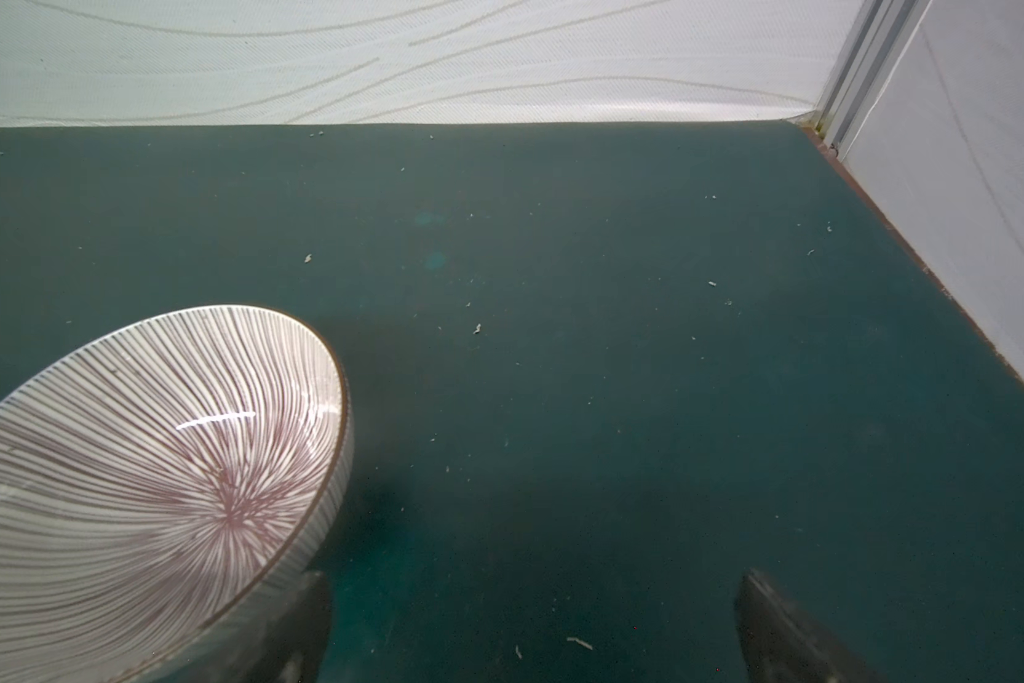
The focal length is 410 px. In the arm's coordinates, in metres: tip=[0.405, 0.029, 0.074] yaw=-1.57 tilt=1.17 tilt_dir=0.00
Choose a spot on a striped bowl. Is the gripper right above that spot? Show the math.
Striped bowl: at (133, 501)
Where the gripper would land: (530, 643)
Offset right in the image ≈ -0.139 m
Offset up in the image ≈ 0.035 m
Image right, in the arm's axes = (cos(yaw), sin(yaw)) = (cos(-1.57), sin(-1.57)) = (0.001, -1.000)
Image up, in the arm's axes = (-sin(yaw), cos(yaw)) = (1.000, 0.001)
Move = offset right · image right + offset up · image up = -0.139 · (0.001, -1.000) + 0.035 · (1.000, 0.001) = (0.035, 0.139) m
New position = tip + move = (0.405, 0.029) + (0.035, 0.139) = (0.440, 0.168) m
Length of the move = √(0.035² + 0.139²) = 0.143 m
Lined up (within 0.02 m)? 0.143 ≥ 0.02, so no
